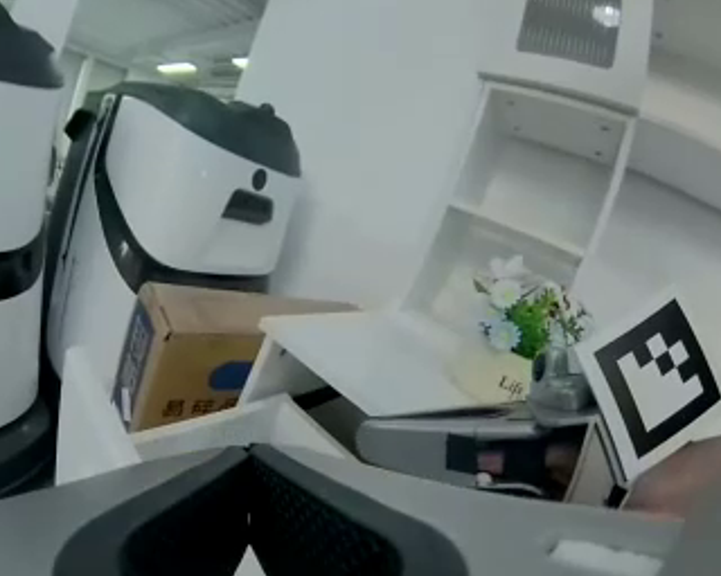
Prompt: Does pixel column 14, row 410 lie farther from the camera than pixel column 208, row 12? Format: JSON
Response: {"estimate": false}

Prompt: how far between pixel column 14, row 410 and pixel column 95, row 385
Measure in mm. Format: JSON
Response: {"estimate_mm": 660}

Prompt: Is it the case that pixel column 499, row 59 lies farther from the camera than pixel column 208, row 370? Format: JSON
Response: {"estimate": true}

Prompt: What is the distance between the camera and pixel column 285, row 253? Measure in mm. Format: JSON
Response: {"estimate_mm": 1176}

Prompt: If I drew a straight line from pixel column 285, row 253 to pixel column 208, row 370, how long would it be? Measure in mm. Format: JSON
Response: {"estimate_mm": 722}

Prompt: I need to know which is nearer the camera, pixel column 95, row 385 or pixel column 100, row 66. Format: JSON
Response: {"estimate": "pixel column 95, row 385"}

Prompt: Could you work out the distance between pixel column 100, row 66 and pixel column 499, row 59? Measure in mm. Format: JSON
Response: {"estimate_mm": 6540}

